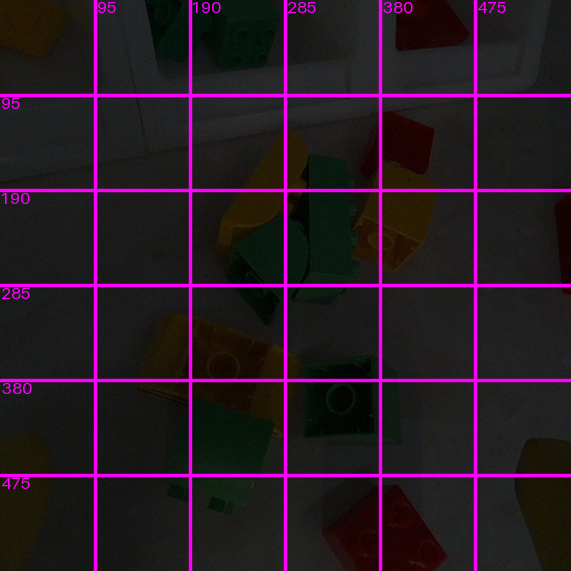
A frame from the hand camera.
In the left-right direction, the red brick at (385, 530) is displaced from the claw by 4 cm to the right.
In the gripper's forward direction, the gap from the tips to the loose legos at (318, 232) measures 13 cm.
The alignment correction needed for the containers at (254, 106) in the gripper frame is 1 cm to the left and 5 cm up.
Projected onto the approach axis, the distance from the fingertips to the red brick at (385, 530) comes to 5 cm.
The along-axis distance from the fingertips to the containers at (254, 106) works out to 17 cm.
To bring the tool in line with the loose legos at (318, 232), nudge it right.
